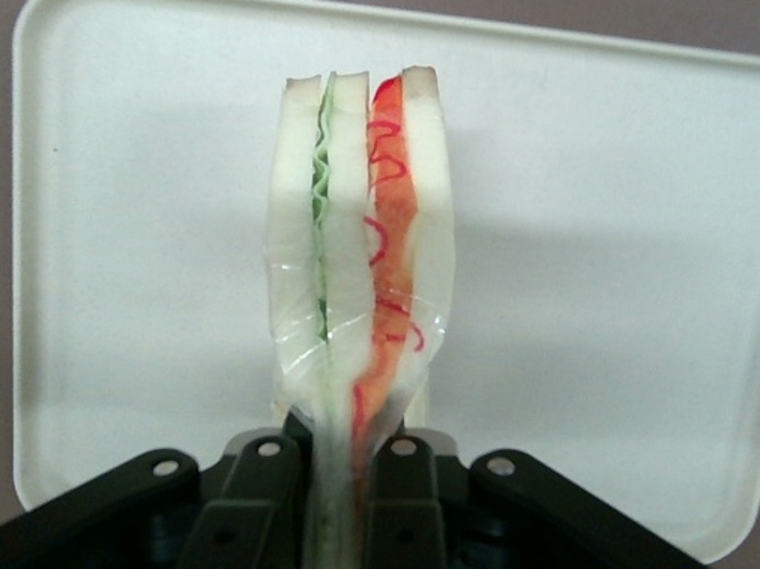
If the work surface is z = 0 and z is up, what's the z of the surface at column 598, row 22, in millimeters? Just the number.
0

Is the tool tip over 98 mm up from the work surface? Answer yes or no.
yes

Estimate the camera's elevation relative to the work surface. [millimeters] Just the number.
279

